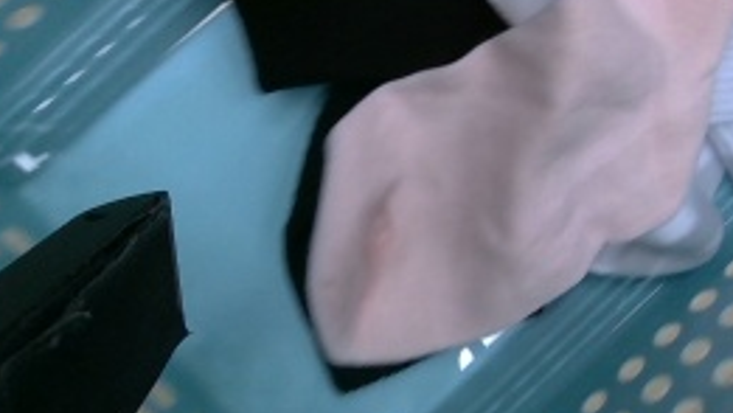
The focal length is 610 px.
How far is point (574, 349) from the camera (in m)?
0.202
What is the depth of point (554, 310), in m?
0.203
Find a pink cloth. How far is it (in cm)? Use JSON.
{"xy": [512, 161], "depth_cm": 16.5}
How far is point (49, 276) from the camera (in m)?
0.067
